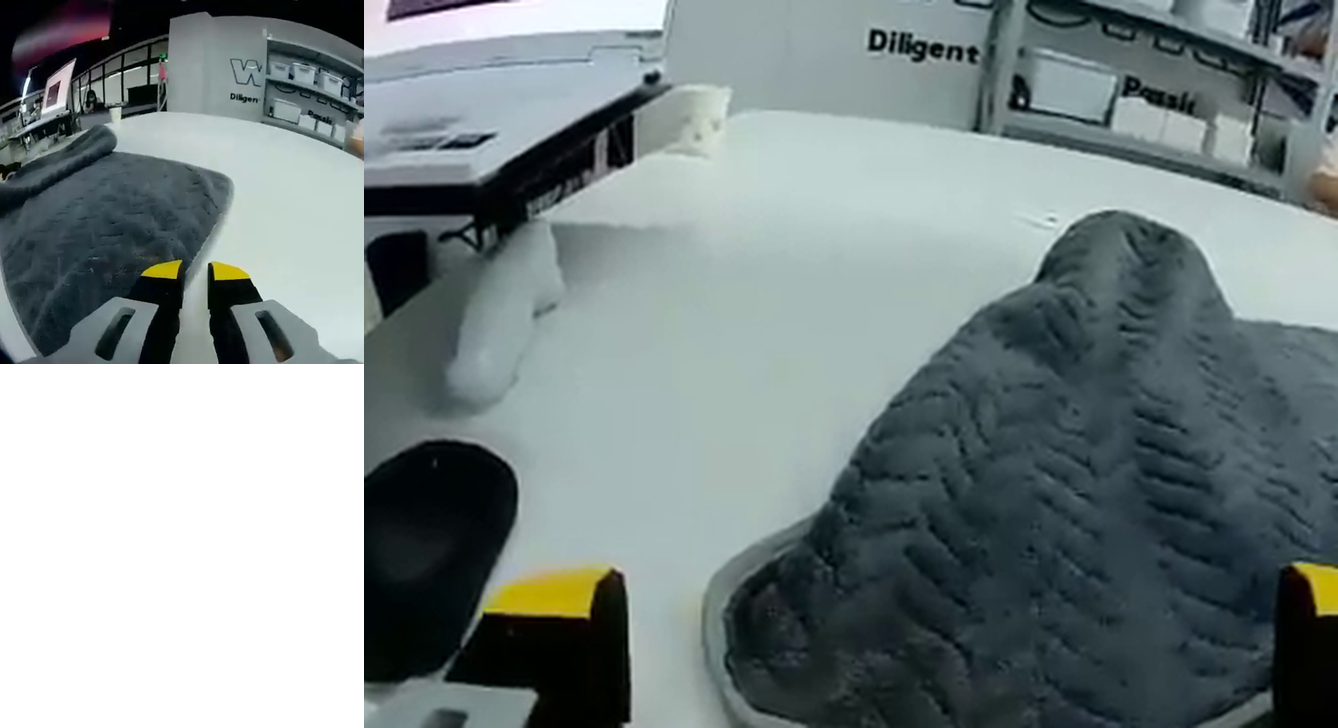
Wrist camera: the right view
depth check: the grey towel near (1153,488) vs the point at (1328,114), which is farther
The point at (1328,114)

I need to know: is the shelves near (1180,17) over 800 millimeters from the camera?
Yes

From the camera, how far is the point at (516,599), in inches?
About 3.4 inches

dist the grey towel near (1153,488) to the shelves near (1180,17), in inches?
About 92.6 inches

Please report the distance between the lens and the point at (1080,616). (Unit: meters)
About 0.159 meters

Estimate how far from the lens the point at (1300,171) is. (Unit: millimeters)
About 1308 millimeters

